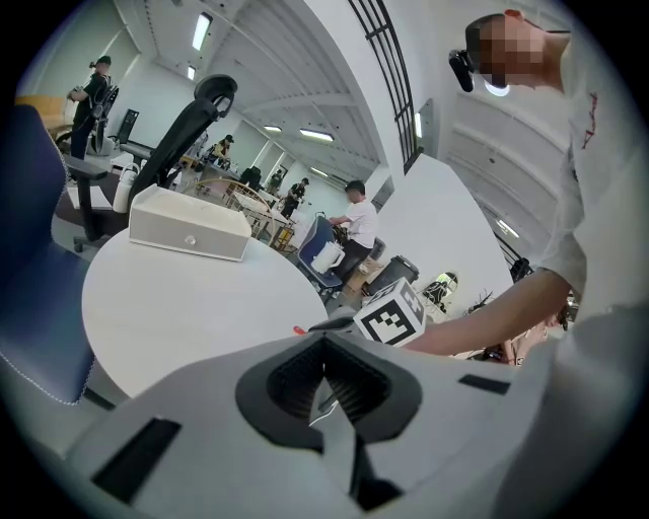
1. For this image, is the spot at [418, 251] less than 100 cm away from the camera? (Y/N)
N
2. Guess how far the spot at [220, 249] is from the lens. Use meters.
approximately 0.293 m
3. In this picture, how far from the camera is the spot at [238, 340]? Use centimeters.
approximately 19.4 cm
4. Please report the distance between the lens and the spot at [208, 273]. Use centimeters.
approximately 25.6 cm
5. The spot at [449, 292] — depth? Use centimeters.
approximately 265.6 cm
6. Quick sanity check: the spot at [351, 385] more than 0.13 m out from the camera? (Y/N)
N
